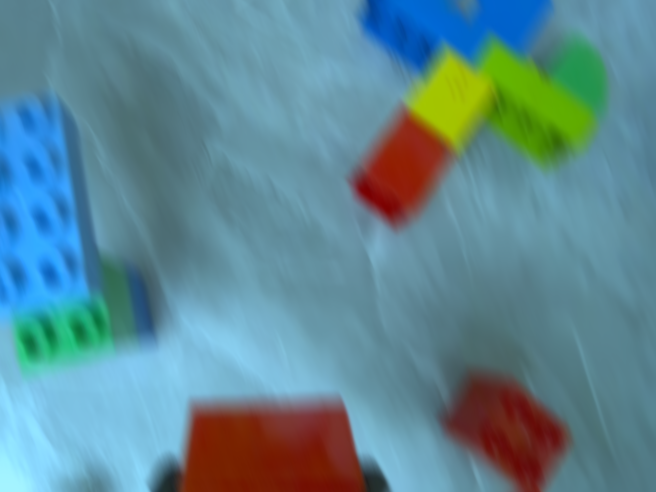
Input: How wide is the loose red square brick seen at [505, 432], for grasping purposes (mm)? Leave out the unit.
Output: 32
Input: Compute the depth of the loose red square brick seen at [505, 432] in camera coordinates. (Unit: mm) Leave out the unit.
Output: 201
